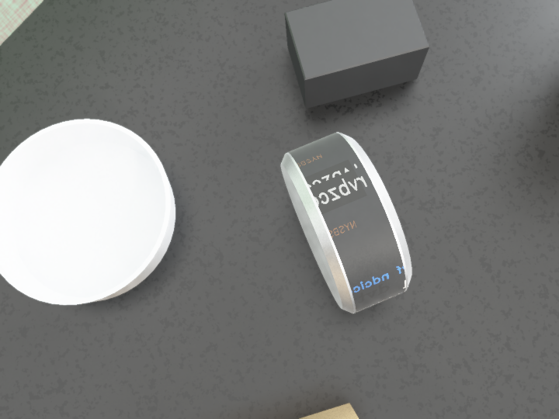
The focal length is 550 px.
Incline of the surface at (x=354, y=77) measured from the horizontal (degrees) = 90
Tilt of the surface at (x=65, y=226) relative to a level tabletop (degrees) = 0
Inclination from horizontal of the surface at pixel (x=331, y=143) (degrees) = 47
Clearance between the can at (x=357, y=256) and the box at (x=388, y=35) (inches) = 1.5
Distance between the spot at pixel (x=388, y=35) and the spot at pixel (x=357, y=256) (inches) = 5.3
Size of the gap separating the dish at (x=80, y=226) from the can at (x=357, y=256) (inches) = 2.5
